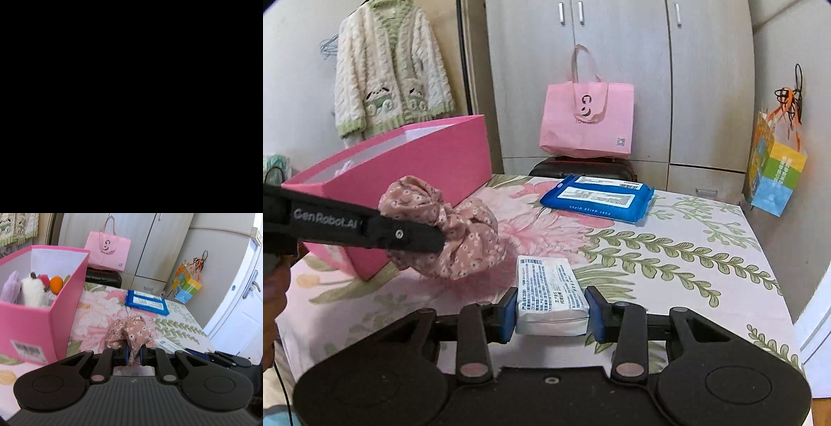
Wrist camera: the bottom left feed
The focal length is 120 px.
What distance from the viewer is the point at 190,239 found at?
87.1cm

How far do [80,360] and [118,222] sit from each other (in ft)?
3.185

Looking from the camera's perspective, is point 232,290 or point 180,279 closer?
point 232,290

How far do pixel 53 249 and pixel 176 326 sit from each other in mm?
415

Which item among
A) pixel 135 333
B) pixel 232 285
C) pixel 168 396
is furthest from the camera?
pixel 232 285

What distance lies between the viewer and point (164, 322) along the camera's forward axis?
1.064ft

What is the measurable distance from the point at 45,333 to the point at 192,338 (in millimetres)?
328

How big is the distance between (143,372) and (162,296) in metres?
1.027

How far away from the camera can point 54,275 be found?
0.307m

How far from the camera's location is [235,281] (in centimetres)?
48.3

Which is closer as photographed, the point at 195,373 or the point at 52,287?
the point at 195,373

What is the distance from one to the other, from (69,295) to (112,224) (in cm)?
86.4

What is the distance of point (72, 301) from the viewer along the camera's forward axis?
17.6 cm

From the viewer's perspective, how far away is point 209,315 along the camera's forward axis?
644 millimetres

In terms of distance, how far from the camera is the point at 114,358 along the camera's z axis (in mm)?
96

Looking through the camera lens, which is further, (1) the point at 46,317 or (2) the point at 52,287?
(2) the point at 52,287

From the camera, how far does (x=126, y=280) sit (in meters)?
1.063

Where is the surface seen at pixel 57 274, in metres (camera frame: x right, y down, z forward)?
(-0.229, -0.122, 0.307)

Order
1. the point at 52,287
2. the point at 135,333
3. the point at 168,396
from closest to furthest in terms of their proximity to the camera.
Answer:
the point at 168,396, the point at 135,333, the point at 52,287

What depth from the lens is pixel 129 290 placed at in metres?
0.371

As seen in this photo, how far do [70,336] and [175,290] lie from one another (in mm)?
792

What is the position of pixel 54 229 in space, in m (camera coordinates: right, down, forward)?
(-0.710, -0.763, 0.734)

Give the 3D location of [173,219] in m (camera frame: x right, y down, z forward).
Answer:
(0.343, -0.801, 0.765)
